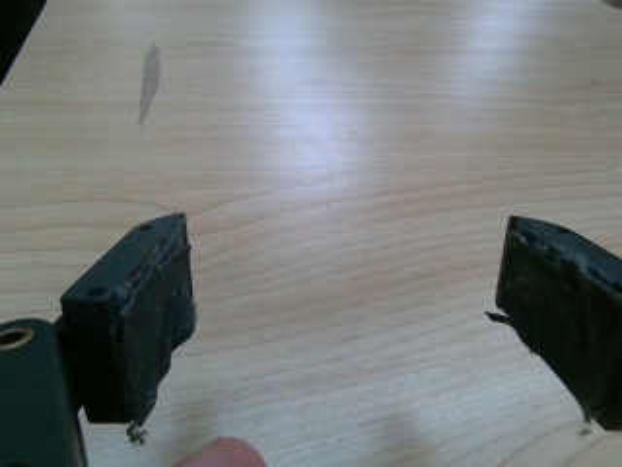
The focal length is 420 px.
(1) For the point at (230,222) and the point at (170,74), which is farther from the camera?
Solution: The point at (170,74)
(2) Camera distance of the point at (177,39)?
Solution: 27.0 cm
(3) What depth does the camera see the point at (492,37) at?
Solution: 33.8 cm
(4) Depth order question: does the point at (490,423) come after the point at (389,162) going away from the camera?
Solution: No
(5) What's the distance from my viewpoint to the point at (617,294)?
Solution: 6.6 cm
